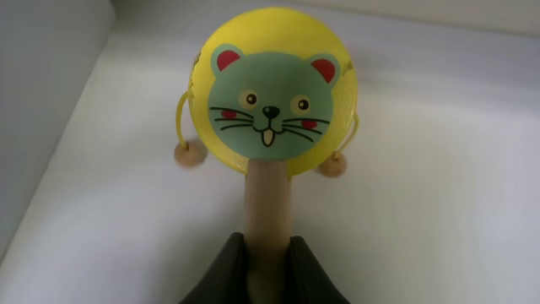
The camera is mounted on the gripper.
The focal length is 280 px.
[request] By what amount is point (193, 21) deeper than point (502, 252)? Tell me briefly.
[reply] Depth difference is 1.4 inches.
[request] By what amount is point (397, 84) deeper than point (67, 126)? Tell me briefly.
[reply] Depth difference is 1.2 inches.
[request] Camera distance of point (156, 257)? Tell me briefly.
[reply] About 4.3 inches from the camera.
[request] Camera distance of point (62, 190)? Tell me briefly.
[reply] 4.6 inches.
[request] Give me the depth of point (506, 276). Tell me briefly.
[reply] Point (506, 276) sits about 4.7 inches away.
